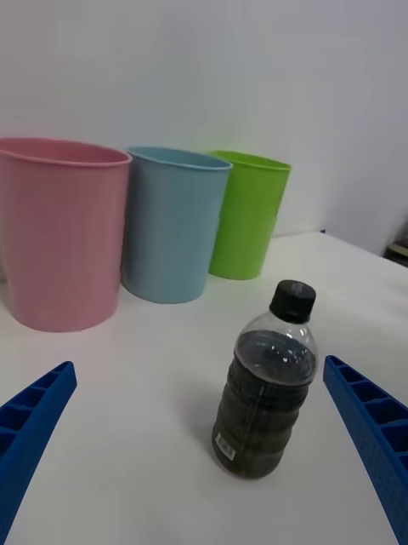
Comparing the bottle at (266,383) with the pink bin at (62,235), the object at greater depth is the pink bin.
